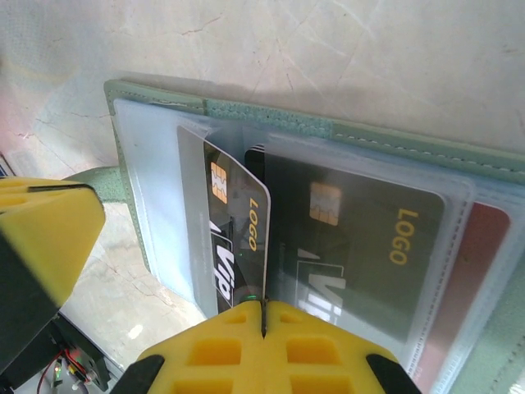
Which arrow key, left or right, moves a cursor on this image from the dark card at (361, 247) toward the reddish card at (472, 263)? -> Right.
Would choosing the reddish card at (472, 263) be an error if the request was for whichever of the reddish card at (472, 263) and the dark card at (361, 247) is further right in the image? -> No.
